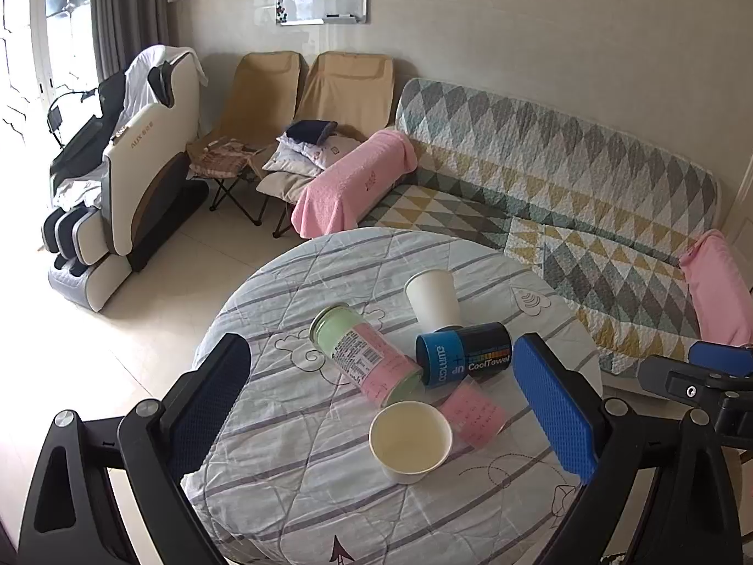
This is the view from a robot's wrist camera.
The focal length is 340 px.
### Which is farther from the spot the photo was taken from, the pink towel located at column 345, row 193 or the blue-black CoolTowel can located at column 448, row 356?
The pink towel

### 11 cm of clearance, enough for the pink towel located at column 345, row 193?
No

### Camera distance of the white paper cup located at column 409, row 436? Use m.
0.275 m

